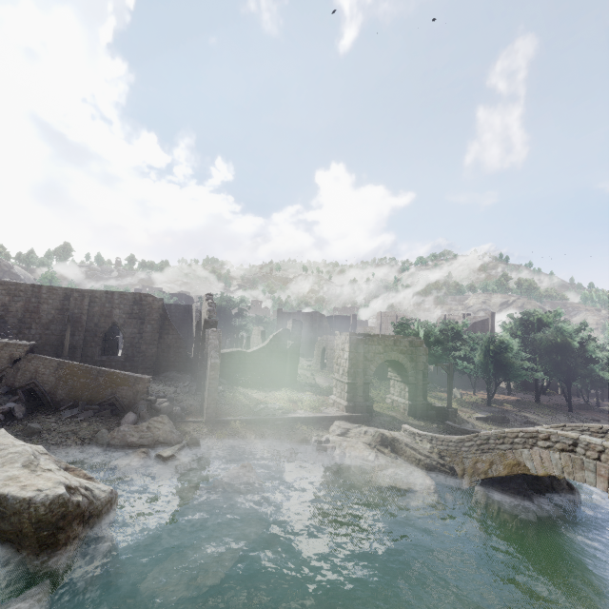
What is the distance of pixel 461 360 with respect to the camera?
130 ft

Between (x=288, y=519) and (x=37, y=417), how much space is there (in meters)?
13.8

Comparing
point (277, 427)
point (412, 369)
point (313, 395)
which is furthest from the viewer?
point (313, 395)

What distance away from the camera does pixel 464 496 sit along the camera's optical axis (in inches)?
600

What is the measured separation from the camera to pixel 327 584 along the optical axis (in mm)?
9992

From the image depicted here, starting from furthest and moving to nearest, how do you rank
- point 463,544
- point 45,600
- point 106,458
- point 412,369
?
point 412,369 → point 106,458 → point 463,544 → point 45,600

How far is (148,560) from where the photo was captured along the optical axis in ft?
33.4

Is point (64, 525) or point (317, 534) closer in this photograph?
point (64, 525)

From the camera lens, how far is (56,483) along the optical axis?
8398mm

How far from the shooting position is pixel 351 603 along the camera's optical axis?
9.41 meters

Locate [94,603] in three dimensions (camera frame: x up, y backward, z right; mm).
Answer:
(-8339, -8484, -5846)

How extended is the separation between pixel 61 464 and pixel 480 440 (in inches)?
703

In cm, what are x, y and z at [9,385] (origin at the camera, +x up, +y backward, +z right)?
(-434, -1625, -1577)

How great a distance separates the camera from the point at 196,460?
15.2 metres

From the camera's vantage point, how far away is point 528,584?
1066 centimetres

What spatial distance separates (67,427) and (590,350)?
49235 mm

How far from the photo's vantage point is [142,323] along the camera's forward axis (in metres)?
27.4

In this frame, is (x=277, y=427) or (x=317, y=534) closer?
(x=317, y=534)

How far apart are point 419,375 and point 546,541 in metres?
12.9

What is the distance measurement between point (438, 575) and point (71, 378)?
64.7 feet

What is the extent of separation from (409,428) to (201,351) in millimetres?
15514

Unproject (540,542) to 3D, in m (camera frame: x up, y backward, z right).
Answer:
(-10.08, -12.88, 9.96)

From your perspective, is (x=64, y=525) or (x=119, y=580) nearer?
(x=64, y=525)
